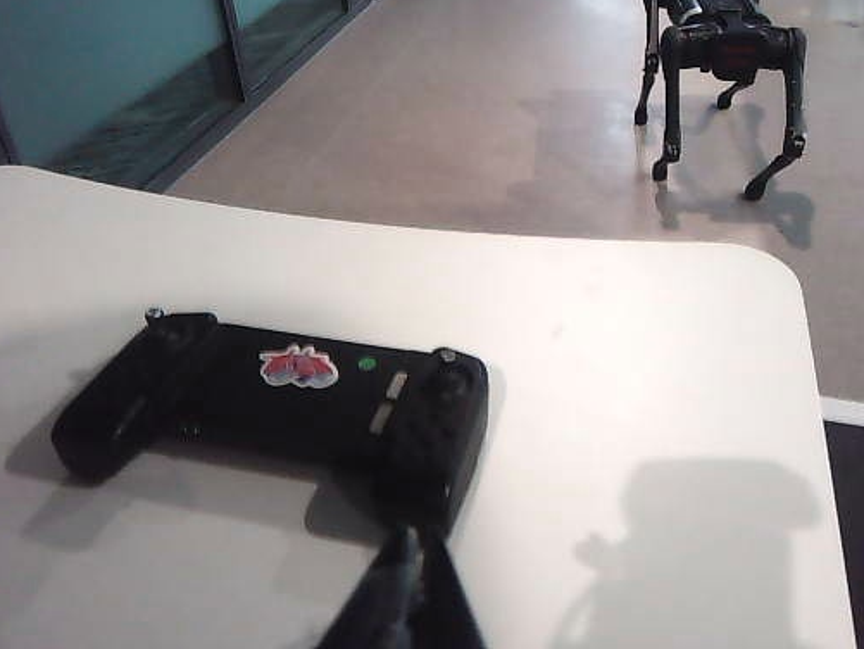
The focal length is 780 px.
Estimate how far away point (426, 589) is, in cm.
8.8
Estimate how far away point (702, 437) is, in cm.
43.4
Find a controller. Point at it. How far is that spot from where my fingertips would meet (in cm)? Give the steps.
Where the fingertips would meet: at (416, 537), depth ≈ 9.6 cm
Controller: at (381, 415), depth ≈ 41.6 cm
Ahead = object depth - fingertip depth = 41.6 - 9.6 = 32.0 cm
Right of the fingertips ≈ -4.8 cm
Down from the fingertips ≈ 6.0 cm
Total distance = sqrt(ahead^2 + right^2 + down^2) = sqrt(32.0^2 + (-4.8)^2 + 6.0^2) = 32.9 cm
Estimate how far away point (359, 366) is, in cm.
44.8
